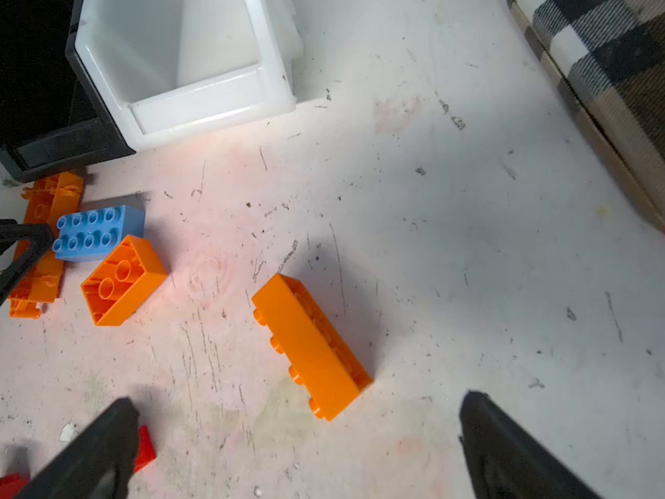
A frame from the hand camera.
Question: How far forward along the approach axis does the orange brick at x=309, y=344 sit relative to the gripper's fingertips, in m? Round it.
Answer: Approx. 0.06m.

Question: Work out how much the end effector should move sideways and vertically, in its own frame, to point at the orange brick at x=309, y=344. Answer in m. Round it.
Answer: 0.01m to the right, 0.04m down.

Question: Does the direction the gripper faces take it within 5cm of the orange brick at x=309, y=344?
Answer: Yep.

